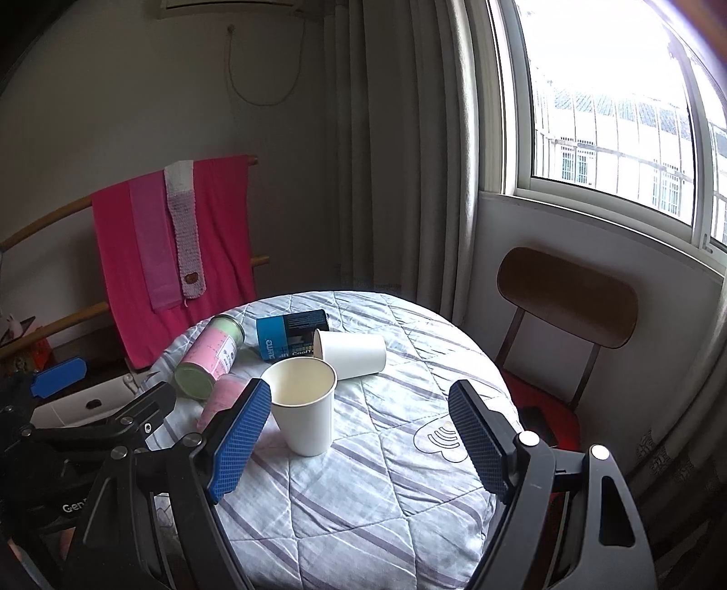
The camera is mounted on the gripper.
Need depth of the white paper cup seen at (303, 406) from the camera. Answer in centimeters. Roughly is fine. 22 cm
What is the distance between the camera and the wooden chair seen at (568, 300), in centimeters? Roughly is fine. 60 cm
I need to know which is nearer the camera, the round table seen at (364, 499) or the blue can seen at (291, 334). the round table
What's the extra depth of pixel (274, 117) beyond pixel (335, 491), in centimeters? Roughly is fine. 98 cm
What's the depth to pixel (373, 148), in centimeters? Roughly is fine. 104 cm
